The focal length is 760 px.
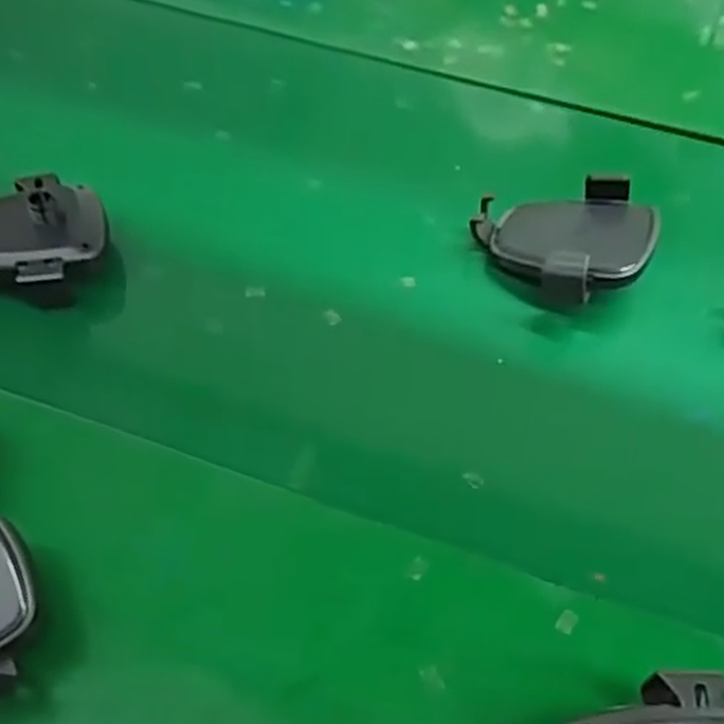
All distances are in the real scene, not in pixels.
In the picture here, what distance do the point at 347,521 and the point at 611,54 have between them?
0.474m

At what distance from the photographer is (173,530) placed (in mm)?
397

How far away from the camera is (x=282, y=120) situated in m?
0.640

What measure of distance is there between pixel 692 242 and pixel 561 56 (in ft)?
0.679

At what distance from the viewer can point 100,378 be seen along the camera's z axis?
496 mm

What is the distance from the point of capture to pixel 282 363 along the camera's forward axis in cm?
49.1

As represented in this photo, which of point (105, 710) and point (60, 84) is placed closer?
point (105, 710)

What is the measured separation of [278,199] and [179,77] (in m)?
0.156

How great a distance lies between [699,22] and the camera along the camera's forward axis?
0.714m

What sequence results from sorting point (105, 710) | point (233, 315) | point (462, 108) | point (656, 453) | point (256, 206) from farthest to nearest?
point (462, 108) > point (256, 206) > point (233, 315) > point (656, 453) > point (105, 710)

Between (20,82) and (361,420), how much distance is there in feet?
1.361

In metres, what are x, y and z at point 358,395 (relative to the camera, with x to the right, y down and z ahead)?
(-0.003, 0.025, 0.486)

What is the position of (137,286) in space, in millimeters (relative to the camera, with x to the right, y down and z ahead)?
(-155, -45, 552)

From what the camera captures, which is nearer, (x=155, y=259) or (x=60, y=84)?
(x=155, y=259)

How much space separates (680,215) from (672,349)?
116mm

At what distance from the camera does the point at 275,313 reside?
519 millimetres

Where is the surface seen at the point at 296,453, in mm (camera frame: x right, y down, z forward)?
(-40, 59, 465)

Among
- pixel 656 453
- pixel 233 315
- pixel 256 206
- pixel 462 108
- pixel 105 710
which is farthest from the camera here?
pixel 462 108

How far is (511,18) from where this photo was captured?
0.719 m

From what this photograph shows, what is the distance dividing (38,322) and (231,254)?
0.446 feet

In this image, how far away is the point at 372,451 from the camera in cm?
47.1

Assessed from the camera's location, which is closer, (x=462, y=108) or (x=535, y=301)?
(x=535, y=301)

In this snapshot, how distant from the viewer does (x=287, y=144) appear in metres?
0.624
